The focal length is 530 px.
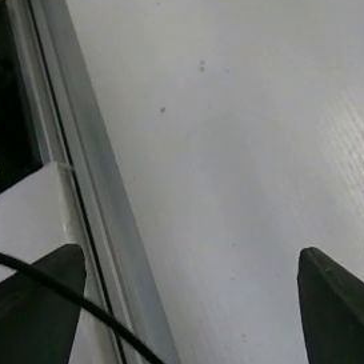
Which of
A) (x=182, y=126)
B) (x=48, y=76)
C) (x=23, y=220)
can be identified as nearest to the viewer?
(x=182, y=126)

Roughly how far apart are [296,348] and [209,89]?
17.4 centimetres

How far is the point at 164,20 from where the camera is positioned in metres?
0.39

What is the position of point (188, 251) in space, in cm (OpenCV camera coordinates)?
(0.4, 4.2, 31.4)

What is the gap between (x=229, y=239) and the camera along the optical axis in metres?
0.30

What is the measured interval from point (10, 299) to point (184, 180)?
0.23 m

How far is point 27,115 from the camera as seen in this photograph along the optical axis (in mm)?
416

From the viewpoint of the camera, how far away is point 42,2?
0.48 meters

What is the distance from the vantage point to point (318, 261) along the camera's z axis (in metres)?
0.13

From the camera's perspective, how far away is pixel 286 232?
28.9 centimetres

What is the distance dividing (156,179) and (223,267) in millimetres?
79

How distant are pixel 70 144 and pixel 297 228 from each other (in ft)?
0.62

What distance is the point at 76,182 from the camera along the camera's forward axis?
382mm

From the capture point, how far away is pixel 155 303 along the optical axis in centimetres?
31.4

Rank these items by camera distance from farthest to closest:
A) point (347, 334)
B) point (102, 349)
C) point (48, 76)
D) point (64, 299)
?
1. point (48, 76)
2. point (102, 349)
3. point (64, 299)
4. point (347, 334)

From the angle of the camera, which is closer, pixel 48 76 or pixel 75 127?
pixel 75 127

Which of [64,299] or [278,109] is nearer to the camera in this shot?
[64,299]

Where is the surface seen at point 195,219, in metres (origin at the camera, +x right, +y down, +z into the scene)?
(0.008, 0.023, 0.320)

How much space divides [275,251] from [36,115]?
8.89 inches

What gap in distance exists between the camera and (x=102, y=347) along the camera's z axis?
316 mm

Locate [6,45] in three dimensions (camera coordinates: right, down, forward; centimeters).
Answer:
(-15.1, -11.7, 45.8)

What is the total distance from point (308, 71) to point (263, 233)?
0.345 feet

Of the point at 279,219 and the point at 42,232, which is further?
the point at 42,232
